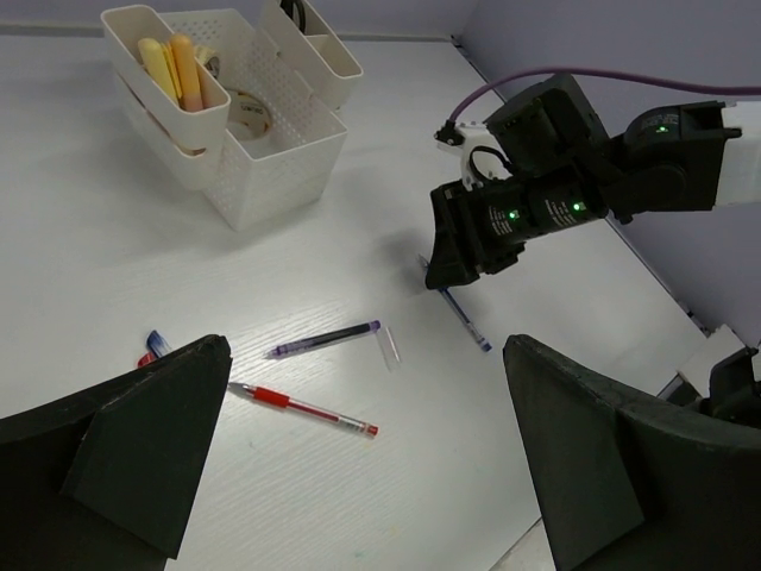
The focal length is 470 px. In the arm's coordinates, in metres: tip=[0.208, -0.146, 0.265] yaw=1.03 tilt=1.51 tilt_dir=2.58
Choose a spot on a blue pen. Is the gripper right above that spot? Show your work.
Blue pen: pixel (473, 332)
Going straight down, the gripper lands at: (246, 501)
Error right in the image ≈ 0.220 m
Error up in the image ≈ 0.194 m
Image right, in the arm's axes = (cos(yaw), sin(yaw)) = (cos(1.03), sin(1.03)) = (0.515, 0.857)
Image up, in the arm's axes = (-sin(yaw), cos(yaw)) = (-0.857, 0.515)
Move = error right * image right + error up * image up = 0.220 * (0.515, 0.857) + 0.194 * (-0.857, 0.515) = (-0.053, 0.288) m
Goal = tip + move = (0.208, -0.146) + (-0.053, 0.288) = (0.155, 0.142) m
Distance to move = sqrt((-0.053)^2 + 0.288^2) = 0.293 m
Lined up (within 0.02 m)? 0.293 >= 0.02, so no
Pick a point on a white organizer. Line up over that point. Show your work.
White organizer: pixel (270, 175)
Going straight down, the gripper lands at: (246, 501)
Error right in the image ≈ -0.033 m (measured parallel to the ground, though from here the point appears right of the landing spot)
Error up in the image ≈ 0.259 m
Image right, in the arm's axes = (cos(yaw), sin(yaw)) = (cos(1.03), sin(1.03)) = (0.515, 0.857)
Image up, in the arm's axes = (-sin(yaw), cos(yaw)) = (-0.857, 0.515)
Move = error right * image right + error up * image up = -0.033 * (0.515, 0.857) + 0.259 * (-0.857, 0.515) = (-0.239, 0.105) m
Goal = tip + move = (0.208, -0.146) + (-0.239, 0.105) = (-0.031, -0.041) m
Distance to move = sqrt((-0.239)^2 + 0.105^2) = 0.261 m
Lined up before moving (within 0.02 m)? 0.261 >= 0.02, so no
